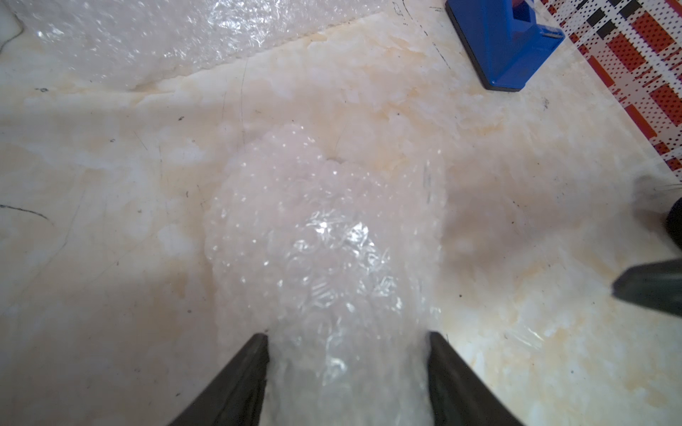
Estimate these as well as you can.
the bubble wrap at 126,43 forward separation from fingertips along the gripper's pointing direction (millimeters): 91
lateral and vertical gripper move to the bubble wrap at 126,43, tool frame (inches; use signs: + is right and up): [-5, 4]
